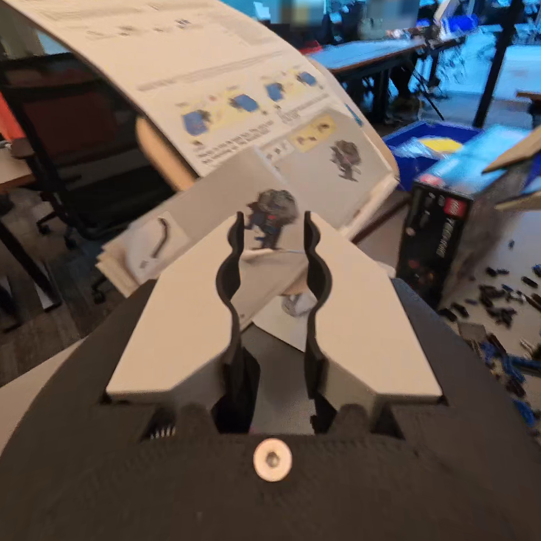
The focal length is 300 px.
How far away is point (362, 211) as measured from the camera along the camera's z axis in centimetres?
35.4

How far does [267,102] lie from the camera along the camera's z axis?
1.153 ft

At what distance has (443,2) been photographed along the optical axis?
8.170 ft

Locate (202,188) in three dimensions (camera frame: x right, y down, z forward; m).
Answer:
(-0.060, -0.076, 0.269)

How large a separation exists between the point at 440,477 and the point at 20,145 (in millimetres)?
1527

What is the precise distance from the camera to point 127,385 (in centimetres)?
6.7

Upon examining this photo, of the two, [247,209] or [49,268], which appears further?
[49,268]

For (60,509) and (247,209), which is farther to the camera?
(247,209)

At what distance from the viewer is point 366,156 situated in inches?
15.99

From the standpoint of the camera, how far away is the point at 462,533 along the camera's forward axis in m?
0.044

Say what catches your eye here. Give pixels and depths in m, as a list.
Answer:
- dark cardboard box (435,239): 0.389 m

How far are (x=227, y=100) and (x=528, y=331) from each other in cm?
49.0

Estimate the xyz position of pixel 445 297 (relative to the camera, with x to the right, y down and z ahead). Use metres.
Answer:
(0.262, 0.037, 0.457)

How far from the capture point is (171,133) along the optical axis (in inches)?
10.85

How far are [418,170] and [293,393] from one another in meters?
0.531

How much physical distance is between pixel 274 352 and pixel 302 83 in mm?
375

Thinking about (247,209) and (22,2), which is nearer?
(247,209)

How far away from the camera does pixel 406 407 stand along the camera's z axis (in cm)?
6.2
